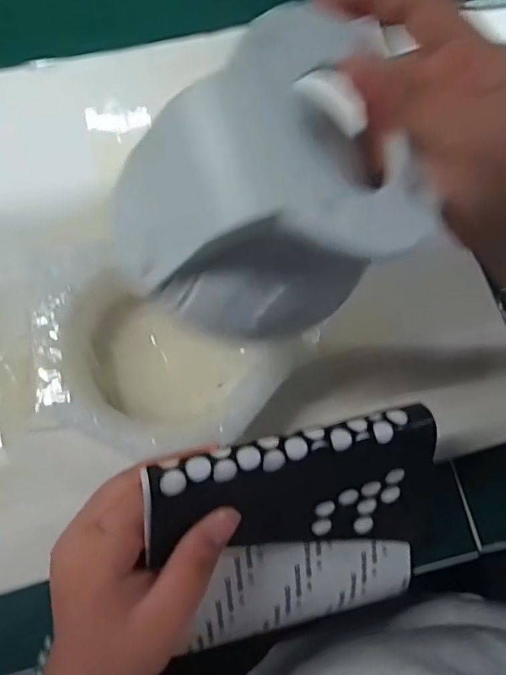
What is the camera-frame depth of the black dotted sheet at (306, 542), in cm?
26.8
